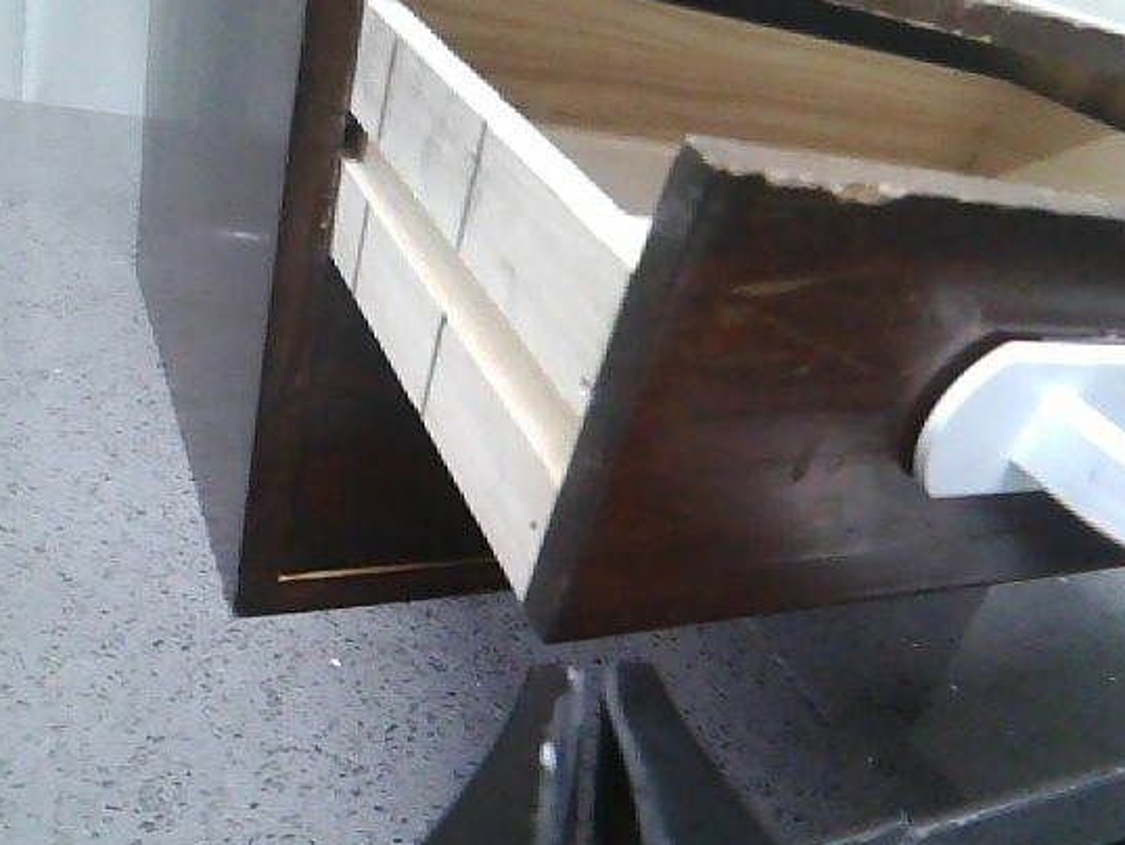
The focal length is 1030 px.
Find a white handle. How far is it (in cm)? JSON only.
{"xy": [1100, 423], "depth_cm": 16.4}
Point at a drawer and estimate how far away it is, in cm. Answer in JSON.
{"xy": [672, 348], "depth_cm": 13.2}
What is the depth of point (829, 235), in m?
0.132
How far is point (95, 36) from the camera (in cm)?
65.9
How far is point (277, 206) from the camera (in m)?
0.246
